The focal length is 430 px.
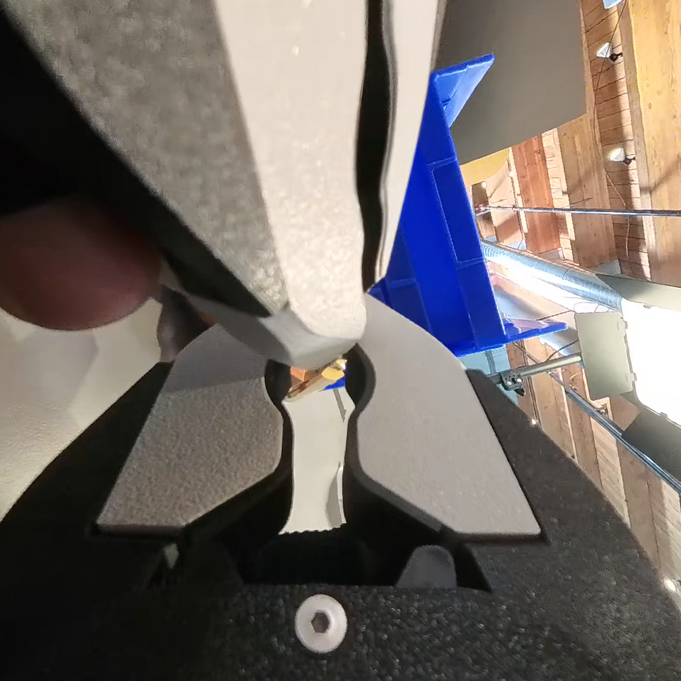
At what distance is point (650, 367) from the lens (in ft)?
2.534

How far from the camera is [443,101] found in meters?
0.360

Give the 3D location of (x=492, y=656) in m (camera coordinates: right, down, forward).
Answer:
(0.016, 0.034, 0.050)

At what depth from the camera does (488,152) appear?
2.280ft

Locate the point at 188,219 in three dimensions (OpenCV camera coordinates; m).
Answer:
(-0.012, -0.009, 0.032)

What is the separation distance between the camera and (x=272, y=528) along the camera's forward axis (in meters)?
0.076

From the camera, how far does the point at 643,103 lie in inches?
120.16

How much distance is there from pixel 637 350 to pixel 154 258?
92.0 centimetres

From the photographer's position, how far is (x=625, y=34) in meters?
2.980

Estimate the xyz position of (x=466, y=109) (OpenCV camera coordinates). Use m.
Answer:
(0.192, -0.359, 0.660)

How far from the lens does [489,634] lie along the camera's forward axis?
0.170 ft

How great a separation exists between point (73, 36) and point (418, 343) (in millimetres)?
91

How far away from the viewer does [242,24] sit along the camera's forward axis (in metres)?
0.030

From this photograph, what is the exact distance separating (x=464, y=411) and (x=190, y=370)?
5.7cm

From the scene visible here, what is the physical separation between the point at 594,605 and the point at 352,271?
0.056m

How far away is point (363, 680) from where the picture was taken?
0.155 ft
